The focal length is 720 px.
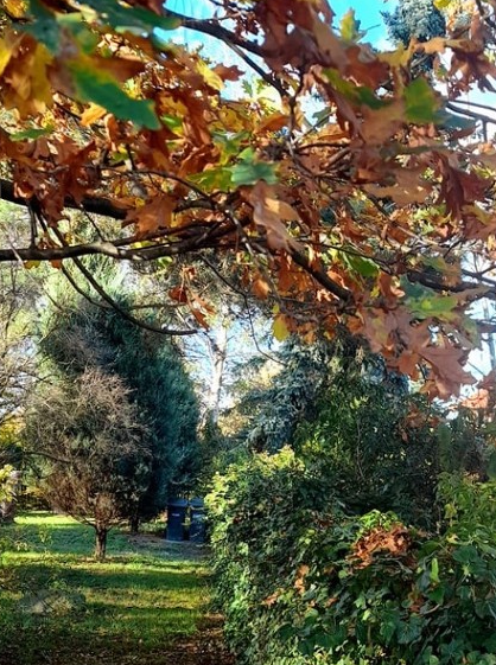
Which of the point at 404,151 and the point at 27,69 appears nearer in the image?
the point at 27,69

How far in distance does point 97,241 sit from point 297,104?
1.02 metres

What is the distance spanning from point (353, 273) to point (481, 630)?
4.06ft

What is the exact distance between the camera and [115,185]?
271cm

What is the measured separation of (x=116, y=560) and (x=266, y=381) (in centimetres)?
478

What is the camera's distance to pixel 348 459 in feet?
22.2

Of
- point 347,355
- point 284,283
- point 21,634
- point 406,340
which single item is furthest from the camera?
point 347,355

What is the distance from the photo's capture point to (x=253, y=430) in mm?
12002

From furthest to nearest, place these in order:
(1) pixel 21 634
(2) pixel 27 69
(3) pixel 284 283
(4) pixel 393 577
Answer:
1. (1) pixel 21 634
2. (4) pixel 393 577
3. (3) pixel 284 283
4. (2) pixel 27 69

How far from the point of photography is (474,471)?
5.99m

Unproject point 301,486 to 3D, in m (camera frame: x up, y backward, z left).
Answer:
(-1.35, -6.18, -0.47)

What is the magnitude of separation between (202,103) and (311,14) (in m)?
0.76

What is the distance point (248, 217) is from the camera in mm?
1909

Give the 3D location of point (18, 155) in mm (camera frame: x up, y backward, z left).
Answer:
(445, -1918, 586)

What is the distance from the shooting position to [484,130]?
7.91 feet

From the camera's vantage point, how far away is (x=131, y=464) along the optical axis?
15691mm

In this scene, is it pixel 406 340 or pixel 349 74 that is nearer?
pixel 349 74

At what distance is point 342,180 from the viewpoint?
1.74 metres

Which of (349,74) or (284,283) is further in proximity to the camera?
(284,283)

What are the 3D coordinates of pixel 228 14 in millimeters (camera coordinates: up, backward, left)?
(1009, -2436, 60)

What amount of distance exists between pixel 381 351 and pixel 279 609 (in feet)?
11.5

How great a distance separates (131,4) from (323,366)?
397 inches

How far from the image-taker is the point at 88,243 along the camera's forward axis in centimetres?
253
